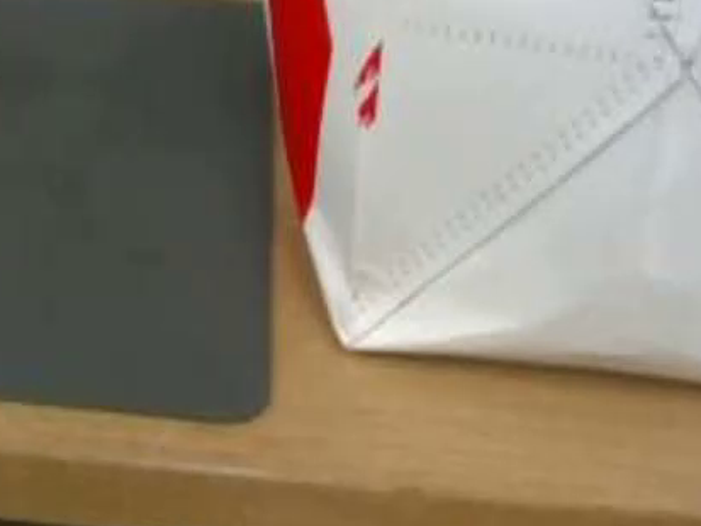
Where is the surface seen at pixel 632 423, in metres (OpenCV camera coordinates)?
(0.099, 0.042, 0.312)

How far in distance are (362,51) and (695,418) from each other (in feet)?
0.515

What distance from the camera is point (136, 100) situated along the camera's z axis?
0.466m

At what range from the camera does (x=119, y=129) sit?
1.432 feet

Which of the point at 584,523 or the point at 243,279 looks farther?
the point at 243,279

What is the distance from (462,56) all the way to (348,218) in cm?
6.1

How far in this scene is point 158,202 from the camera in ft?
1.261

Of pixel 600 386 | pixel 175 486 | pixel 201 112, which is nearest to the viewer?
pixel 175 486

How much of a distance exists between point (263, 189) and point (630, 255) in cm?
17.6

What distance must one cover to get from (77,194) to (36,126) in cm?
7.0

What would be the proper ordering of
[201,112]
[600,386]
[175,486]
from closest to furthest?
1. [175,486]
2. [600,386]
3. [201,112]

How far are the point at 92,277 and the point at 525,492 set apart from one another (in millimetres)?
177

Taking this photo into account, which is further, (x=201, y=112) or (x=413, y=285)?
(x=201, y=112)

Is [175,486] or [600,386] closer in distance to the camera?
[175,486]

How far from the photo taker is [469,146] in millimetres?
295

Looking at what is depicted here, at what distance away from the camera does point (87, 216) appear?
1.199 feet

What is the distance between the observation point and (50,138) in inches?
16.53

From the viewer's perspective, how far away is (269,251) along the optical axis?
362mm

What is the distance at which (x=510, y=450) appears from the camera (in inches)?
11.41

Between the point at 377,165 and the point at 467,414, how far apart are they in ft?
0.241

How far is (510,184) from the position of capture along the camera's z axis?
297mm

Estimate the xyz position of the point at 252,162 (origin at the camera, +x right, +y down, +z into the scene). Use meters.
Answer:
(-0.052, -0.040, 0.427)

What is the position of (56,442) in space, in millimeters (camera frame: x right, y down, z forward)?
(-95, 44, 261)
